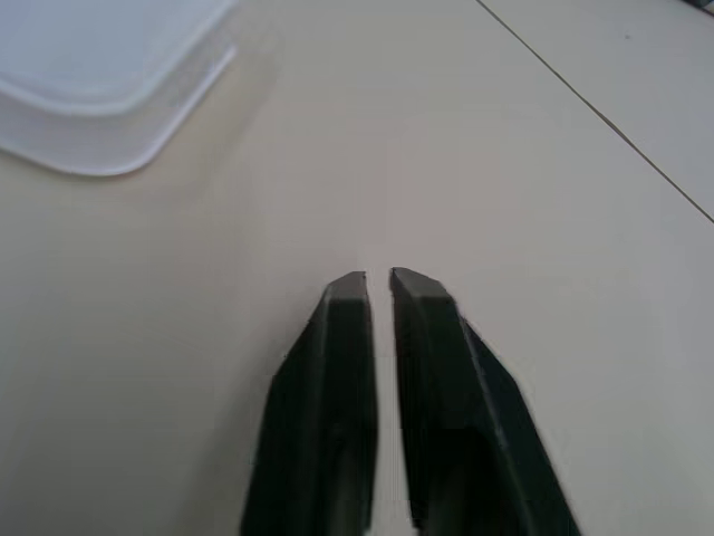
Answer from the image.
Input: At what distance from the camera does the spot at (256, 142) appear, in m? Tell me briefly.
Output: The range from the camera to the spot at (256, 142) is 0.139 m.
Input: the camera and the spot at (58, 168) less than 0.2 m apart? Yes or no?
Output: Yes
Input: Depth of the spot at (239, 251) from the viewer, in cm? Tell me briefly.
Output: Measured from the camera, the spot at (239, 251) is 11.6 cm away.
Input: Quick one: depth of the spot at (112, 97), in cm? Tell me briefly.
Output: The depth of the spot at (112, 97) is 11.9 cm.
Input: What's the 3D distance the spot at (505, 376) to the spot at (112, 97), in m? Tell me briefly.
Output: The straight-line distance between the spot at (505, 376) and the spot at (112, 97) is 0.121 m.
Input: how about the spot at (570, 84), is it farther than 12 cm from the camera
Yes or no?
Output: Yes
